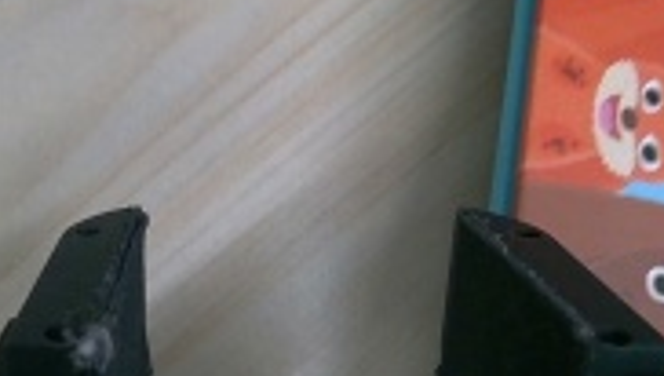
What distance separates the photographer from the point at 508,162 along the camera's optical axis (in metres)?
0.129

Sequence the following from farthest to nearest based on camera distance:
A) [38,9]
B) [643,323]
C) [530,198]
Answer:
[38,9] → [530,198] → [643,323]

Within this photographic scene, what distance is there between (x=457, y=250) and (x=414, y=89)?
0.066 metres

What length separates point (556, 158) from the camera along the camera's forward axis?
12.7cm

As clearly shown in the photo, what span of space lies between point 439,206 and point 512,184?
0.033 metres

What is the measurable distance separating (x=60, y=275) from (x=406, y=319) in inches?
3.32

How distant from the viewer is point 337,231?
0.151m

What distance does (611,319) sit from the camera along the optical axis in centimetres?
7.7

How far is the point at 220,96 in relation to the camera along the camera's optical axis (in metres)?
0.149

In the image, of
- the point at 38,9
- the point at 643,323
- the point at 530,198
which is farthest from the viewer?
the point at 38,9

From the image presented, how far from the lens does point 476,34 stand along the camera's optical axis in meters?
0.168

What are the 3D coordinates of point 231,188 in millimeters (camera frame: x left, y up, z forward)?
(19, 0, 146)

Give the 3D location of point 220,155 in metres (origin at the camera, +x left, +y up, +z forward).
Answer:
(0.021, 0.006, 0.146)

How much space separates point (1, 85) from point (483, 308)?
3.65 inches

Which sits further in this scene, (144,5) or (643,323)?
(144,5)

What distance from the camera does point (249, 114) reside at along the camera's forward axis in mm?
150

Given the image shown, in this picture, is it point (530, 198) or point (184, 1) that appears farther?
point (184, 1)

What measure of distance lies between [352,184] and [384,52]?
28mm

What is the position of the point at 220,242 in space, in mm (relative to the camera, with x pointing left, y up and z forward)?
(21, -10, 143)

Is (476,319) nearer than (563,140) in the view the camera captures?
Yes

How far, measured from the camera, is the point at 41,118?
5.40 inches

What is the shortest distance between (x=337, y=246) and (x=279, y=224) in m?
0.012

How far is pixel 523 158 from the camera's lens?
4.98 inches
